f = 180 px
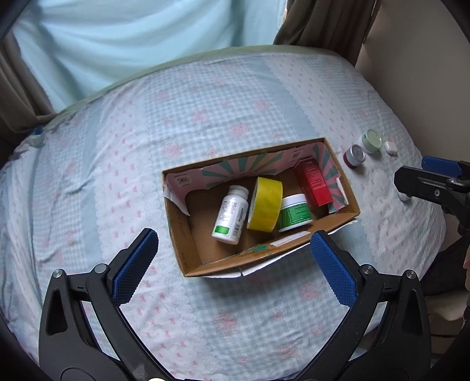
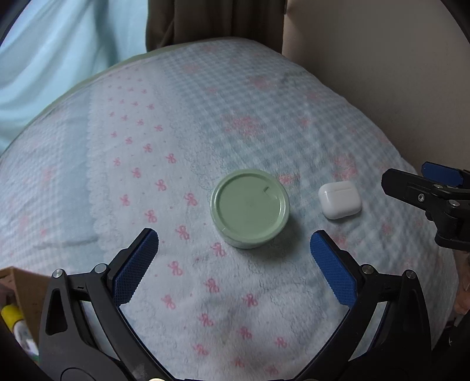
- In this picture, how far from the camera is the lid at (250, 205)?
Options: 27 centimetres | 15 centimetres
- 15 centimetres
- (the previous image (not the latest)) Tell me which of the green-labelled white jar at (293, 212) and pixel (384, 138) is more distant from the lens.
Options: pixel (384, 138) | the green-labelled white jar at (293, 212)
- pixel (384, 138)
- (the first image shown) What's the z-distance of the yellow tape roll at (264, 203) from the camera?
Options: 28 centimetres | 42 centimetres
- 28 centimetres
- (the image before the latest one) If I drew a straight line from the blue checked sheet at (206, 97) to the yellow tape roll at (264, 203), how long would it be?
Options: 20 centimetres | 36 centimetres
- 36 centimetres
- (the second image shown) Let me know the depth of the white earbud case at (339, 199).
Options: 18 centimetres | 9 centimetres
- 18 centimetres
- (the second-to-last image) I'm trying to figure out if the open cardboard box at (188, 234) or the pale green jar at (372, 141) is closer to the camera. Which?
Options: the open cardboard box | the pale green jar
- the open cardboard box
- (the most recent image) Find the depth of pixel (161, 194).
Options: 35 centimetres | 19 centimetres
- 19 centimetres
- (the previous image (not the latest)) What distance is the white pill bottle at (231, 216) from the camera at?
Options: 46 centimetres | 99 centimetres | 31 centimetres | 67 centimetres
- 31 centimetres
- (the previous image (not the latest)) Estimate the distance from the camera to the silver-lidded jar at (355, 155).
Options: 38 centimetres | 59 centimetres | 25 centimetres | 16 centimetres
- 38 centimetres
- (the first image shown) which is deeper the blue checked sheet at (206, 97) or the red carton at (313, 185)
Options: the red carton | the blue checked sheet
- the blue checked sheet
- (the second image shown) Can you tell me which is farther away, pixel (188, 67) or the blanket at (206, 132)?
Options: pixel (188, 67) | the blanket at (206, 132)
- pixel (188, 67)
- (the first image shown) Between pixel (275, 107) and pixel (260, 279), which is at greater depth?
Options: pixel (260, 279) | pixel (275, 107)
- pixel (275, 107)
